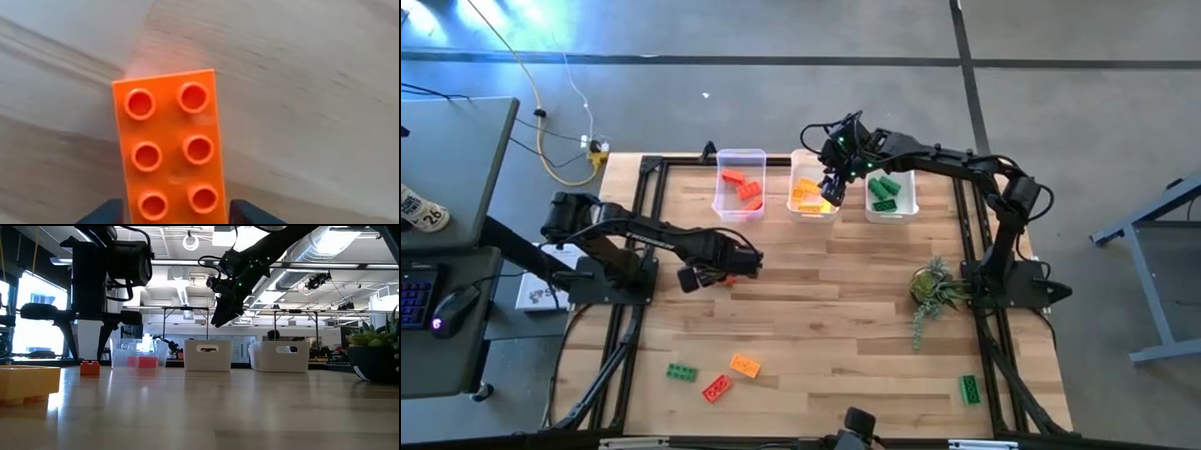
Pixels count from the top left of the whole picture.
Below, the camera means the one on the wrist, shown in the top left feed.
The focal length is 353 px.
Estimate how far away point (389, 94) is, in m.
0.125
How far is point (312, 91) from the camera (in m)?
0.123
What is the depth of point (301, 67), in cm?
12.1
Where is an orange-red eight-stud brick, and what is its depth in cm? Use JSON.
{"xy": [170, 153], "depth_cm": 10.7}
